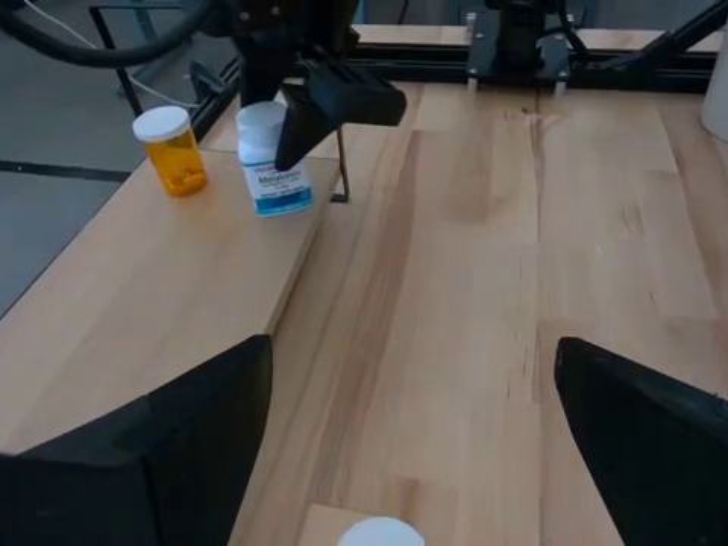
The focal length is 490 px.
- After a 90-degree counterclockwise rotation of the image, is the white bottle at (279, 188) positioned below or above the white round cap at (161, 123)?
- above
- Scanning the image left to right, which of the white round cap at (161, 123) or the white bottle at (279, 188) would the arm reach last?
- the white bottle
